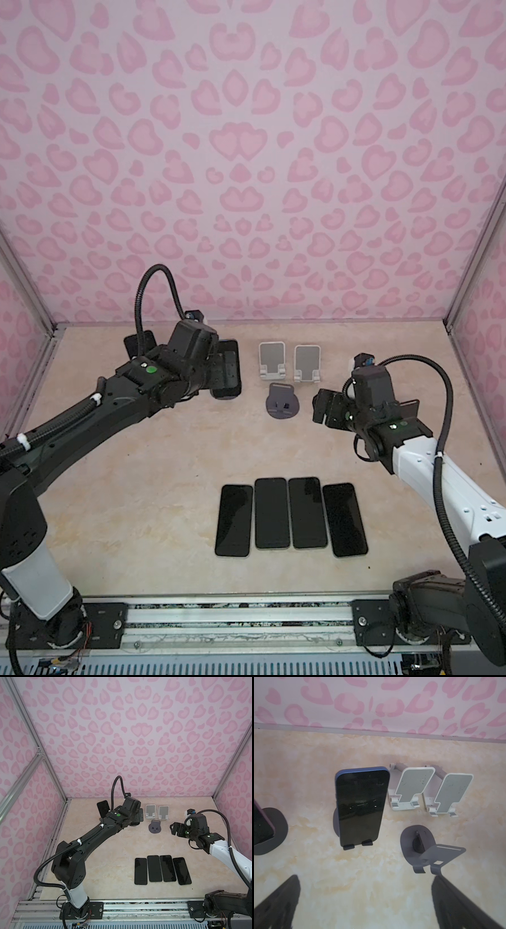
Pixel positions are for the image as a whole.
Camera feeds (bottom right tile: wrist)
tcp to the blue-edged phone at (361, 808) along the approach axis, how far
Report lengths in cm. 11.8
